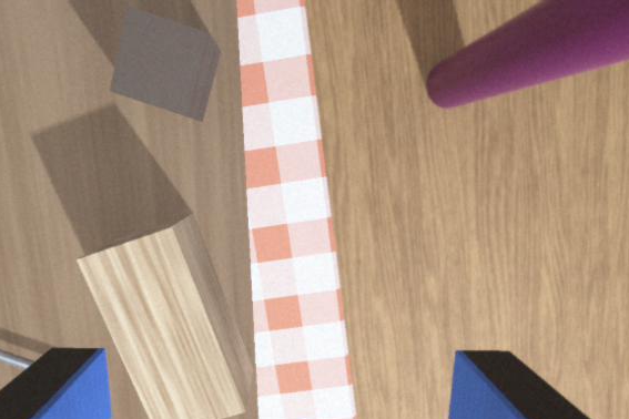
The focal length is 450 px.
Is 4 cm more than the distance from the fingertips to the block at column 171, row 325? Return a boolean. False
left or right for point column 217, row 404 left
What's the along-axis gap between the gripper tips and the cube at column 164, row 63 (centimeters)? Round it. 8
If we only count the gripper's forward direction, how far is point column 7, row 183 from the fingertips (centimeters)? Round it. 11
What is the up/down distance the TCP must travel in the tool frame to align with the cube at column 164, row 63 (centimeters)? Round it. up 9
